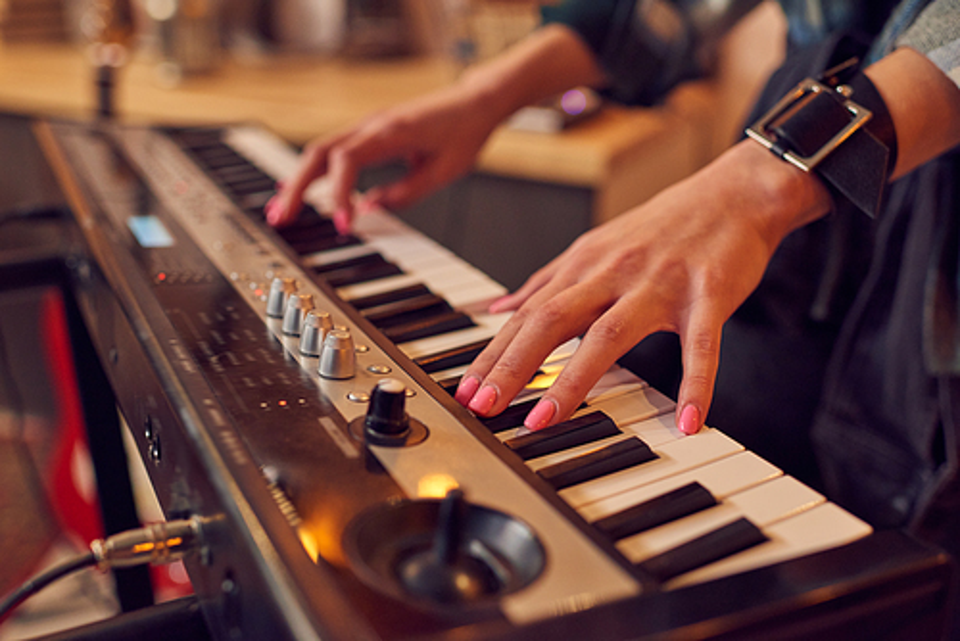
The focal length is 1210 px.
Find the depth of the spot at pixel [419, 505]. Report lengths in mm.
Approx. 523 mm
Find the depth of the spot at pixel [402, 463]. Report lengths in mm.
Approx. 555 mm
Find the depth of the black piano key near [703, 549]. Report lengths in mm.
Approx. 521 mm
Find the depth of the white piano key near [724, 513]. Report lengths in mm.
Approx. 546 mm
